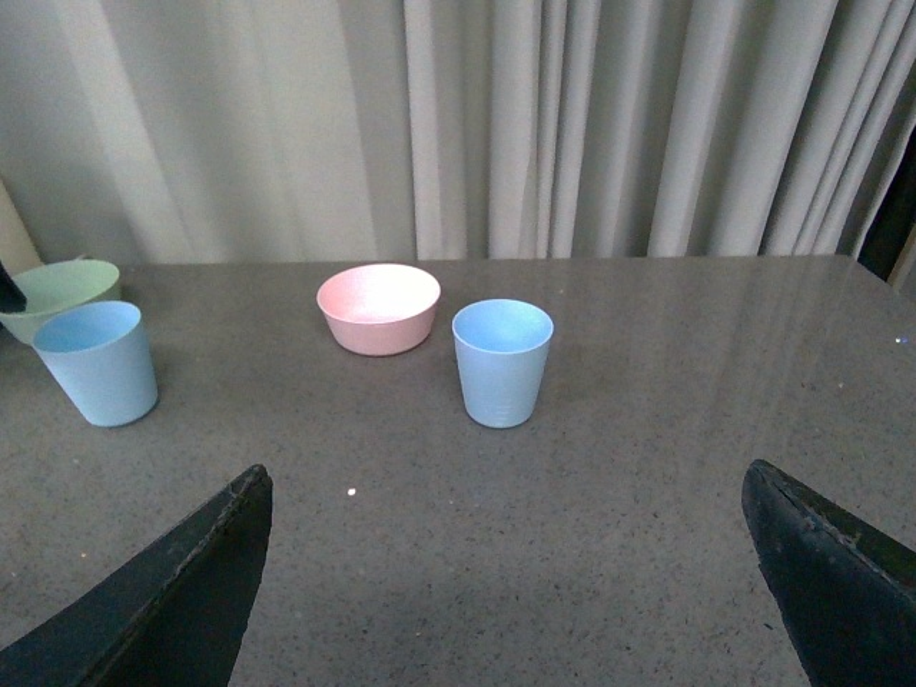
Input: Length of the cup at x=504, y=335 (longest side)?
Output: Around 10.3 cm.
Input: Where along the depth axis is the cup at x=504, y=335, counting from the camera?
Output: Around 47.2 cm.
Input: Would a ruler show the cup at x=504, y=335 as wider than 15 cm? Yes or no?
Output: No.
